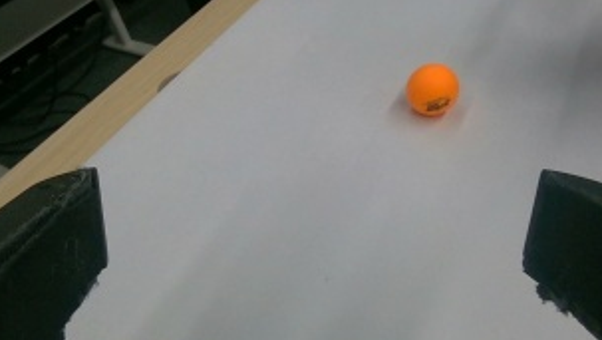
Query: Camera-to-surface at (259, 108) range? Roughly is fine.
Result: about 39 centimeters
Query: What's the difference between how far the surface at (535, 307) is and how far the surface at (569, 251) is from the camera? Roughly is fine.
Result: about 17 centimeters
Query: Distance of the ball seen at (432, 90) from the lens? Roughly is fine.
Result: about 33 centimeters
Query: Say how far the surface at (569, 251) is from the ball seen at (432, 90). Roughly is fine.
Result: about 27 centimeters
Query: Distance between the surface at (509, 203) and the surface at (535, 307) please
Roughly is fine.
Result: about 7 centimeters
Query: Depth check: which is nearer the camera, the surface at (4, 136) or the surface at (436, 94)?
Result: the surface at (436, 94)
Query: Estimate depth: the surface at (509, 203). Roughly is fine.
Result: about 29 centimeters
